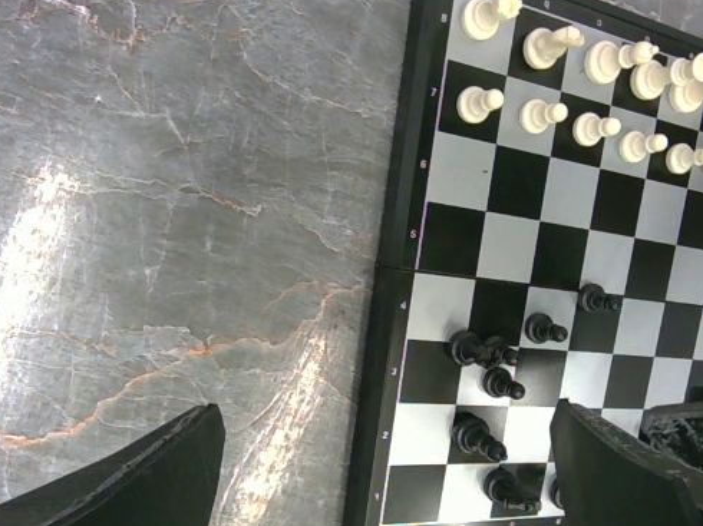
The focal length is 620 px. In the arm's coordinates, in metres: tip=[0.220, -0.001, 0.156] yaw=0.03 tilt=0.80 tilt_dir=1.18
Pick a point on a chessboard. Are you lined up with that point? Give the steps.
Chessboard: pixel (525, 217)
Spot straight below the gripper: (264, 330)
Gap right in the picture: about 0.128 m
Gap up in the picture: about 0.051 m
Picture right, in the arm's axes = (cos(yaw), sin(yaw)) = (cos(0.03), sin(0.03)) = (1.000, 0.030)
Picture up, in the arm's axes = (-sin(yaw), cos(yaw)) = (-0.030, 1.000)
Move = gap right * picture right + gap up * picture up = 0.128 * (1.000, 0.030) + 0.051 * (-0.030, 1.000) = (0.126, 0.055) m
New position = tip + move = (0.220, -0.001) + (0.126, 0.055) = (0.346, 0.054) m
Distance to move = sqrt(0.126^2 + 0.055^2) = 0.137 m
Lined up (within 0.02 m)? 0.137 >= 0.02, so no
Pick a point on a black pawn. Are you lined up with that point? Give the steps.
Black pawn: pixel (543, 331)
Spot straight below the gripper: (264, 330)
Gap right in the picture: about 0.139 m
Gap up in the picture: about -0.007 m
Picture right, in the arm's axes = (cos(yaw), sin(yaw)) = (cos(0.03), sin(0.03)) = (1.000, 0.030)
Picture up, in the arm's axes = (-sin(yaw), cos(yaw)) = (-0.030, 1.000)
Move = gap right * picture right + gap up * picture up = 0.139 * (1.000, 0.030) + (-0.007) * (-0.030, 1.000) = (0.139, -0.003) m
New position = tip + move = (0.220, -0.001) + (0.139, -0.003) = (0.359, -0.004) m
Distance to move = sqrt(0.139^2 + (-0.003)^2) = 0.139 m
Lined up (within 0.02 m)? 0.139 >= 0.02, so no
